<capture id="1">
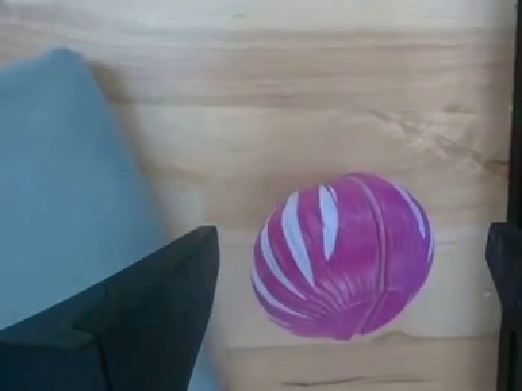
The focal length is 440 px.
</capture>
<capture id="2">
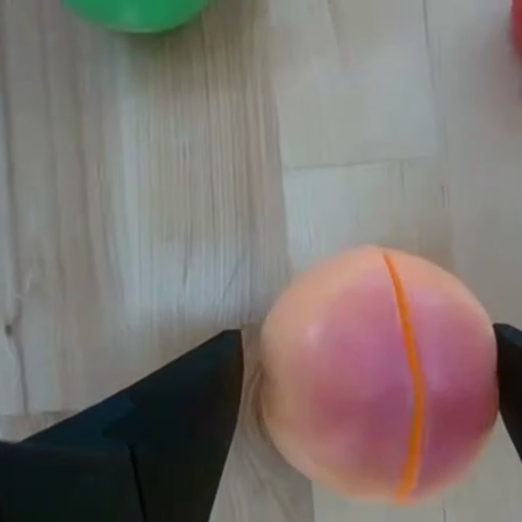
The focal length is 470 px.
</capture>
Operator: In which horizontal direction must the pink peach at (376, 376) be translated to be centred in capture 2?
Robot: Left.
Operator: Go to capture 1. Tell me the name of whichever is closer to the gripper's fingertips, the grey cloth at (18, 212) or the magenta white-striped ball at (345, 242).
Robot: The magenta white-striped ball.
